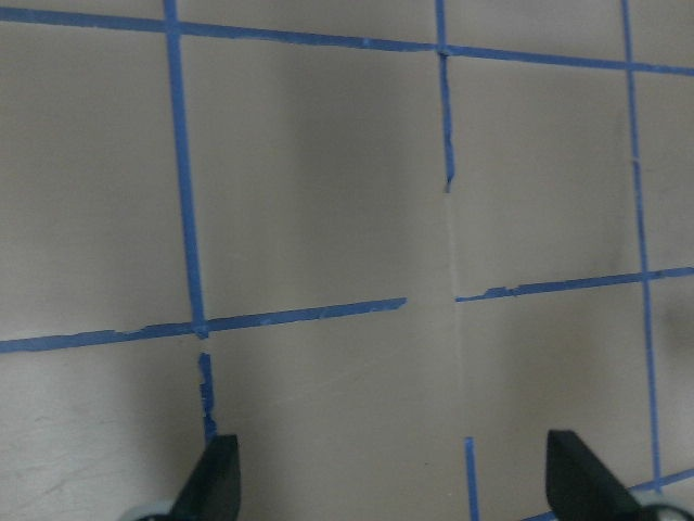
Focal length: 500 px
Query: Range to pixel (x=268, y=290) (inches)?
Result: The camera is 16.6 inches from pixel (x=268, y=290).
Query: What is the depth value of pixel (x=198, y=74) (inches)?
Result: Roughly 15.8 inches from the viewpoint.
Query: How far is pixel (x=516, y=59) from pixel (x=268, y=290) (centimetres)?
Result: 32.6 centimetres or so.
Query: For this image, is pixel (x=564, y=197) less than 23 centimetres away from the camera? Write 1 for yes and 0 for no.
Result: 0
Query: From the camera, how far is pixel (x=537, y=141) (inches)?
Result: Its depth is about 19.6 inches.
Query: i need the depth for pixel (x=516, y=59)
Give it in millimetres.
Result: Roughly 488 millimetres.
